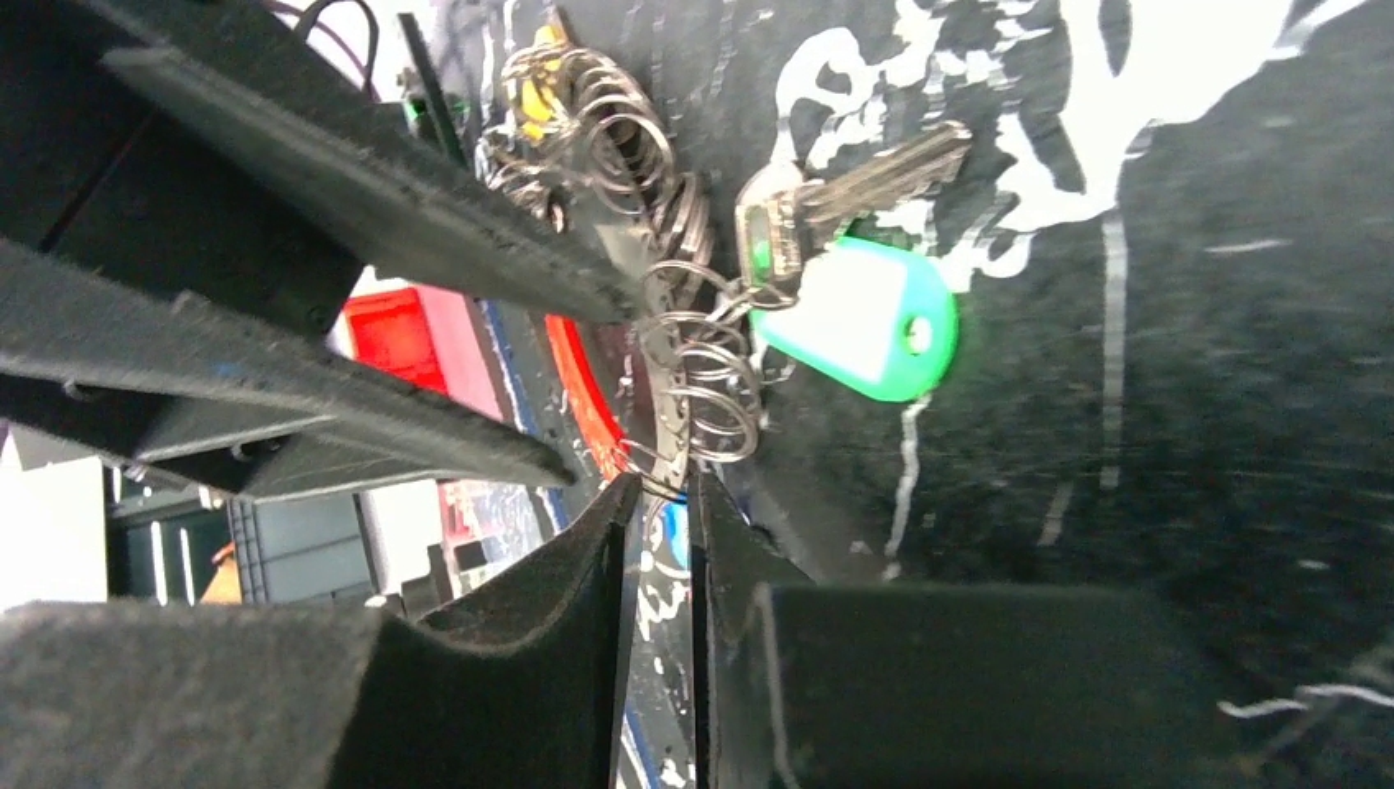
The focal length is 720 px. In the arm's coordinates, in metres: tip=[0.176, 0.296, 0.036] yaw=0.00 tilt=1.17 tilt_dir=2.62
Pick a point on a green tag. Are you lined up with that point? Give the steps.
Green tag: pixel (868, 327)
Where the gripper would land if lowered straight down: (751, 463)
Offset right in the picture ≈ 0.037 m
Offset up in the picture ≈ 0.041 m
Picture right, in the arm's axes = (cos(yaw), sin(yaw)) = (cos(0.00), sin(0.00)) = (1.000, 0.000)
Picture up, in the arm's axes = (-sin(yaw), cos(yaw)) = (0.000, 1.000)
Move = offset right × picture right + offset up × picture up = 0.037 × (1.000, 0.000) + 0.041 × (0.000, 1.000) = (0.037, 0.041) m
Goal = tip + move = (0.176, 0.296) + (0.037, 0.041) = (0.213, 0.337) m
Distance to move = √(0.037² + 0.041²) = 0.055 m
Lined up (within 0.02 m)? 0.055 ≥ 0.02, so no
